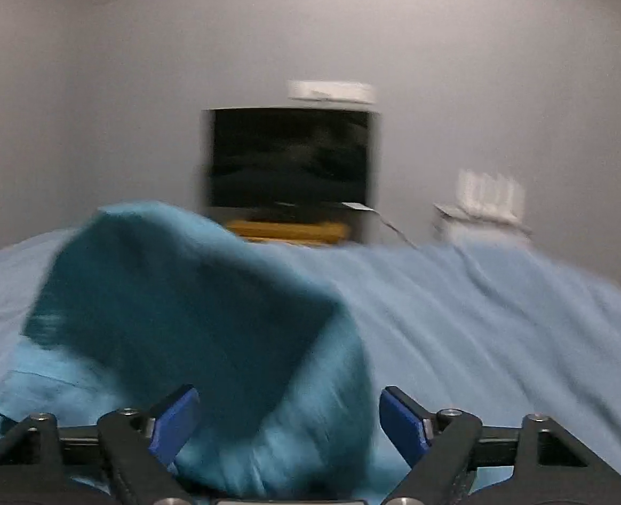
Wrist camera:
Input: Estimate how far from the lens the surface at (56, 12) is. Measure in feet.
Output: 5.6 ft.
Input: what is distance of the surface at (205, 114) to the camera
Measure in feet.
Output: 6.4 ft.
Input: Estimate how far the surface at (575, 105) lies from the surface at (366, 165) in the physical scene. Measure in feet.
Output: 4.1 ft.
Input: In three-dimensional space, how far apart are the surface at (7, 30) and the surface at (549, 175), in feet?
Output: 9.8 ft.
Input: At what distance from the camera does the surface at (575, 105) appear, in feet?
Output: 5.5 ft.
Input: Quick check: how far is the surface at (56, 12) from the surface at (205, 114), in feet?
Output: 4.2 ft.
